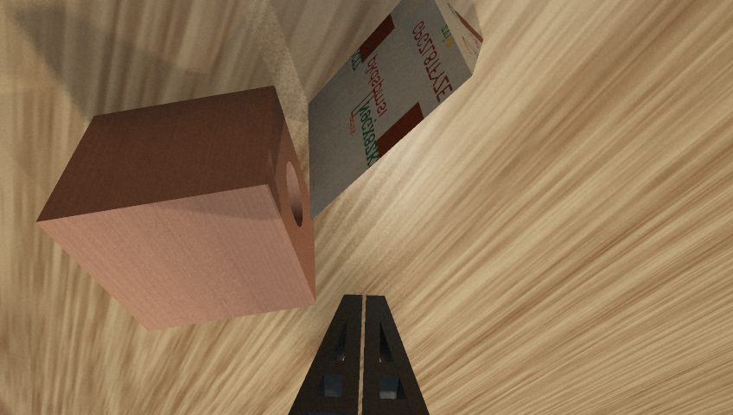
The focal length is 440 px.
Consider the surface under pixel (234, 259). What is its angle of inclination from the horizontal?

0°

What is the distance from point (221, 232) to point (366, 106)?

2.2 inches

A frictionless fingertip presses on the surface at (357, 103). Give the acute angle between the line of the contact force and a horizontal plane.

0°

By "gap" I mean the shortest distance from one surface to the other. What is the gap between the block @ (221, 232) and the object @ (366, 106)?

0.4 inches

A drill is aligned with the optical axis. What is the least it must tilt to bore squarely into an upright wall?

43°

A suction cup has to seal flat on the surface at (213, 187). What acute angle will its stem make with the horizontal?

0°

